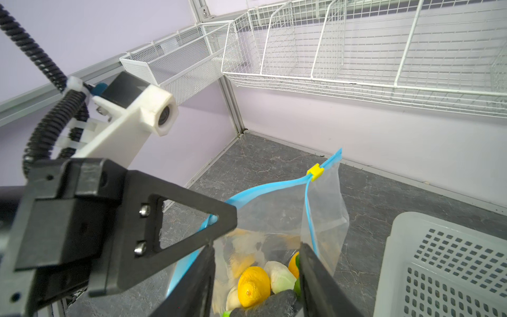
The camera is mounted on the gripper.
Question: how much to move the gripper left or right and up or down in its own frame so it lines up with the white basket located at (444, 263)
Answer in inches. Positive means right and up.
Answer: (12.9, -8.4)

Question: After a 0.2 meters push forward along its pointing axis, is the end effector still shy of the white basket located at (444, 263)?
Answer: no

